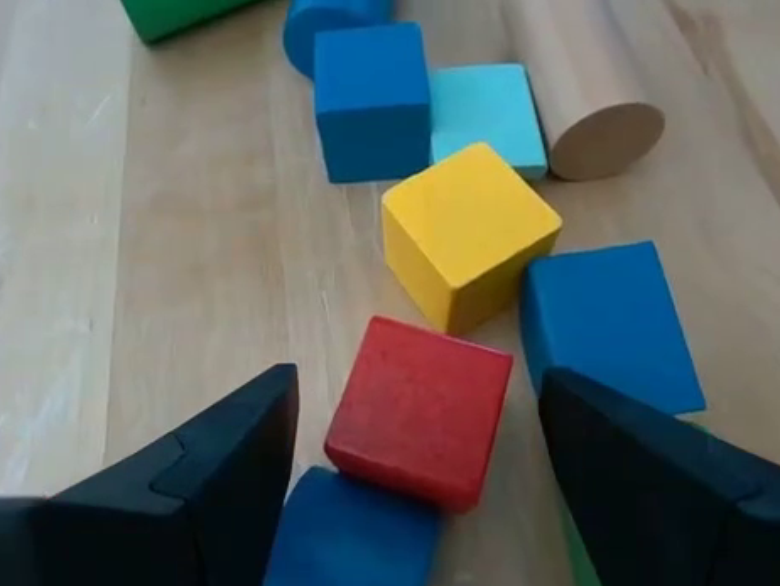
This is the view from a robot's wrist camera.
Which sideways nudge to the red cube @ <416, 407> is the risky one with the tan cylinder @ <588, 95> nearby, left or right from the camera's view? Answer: right
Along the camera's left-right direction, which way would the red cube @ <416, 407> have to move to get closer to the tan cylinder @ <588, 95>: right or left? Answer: right
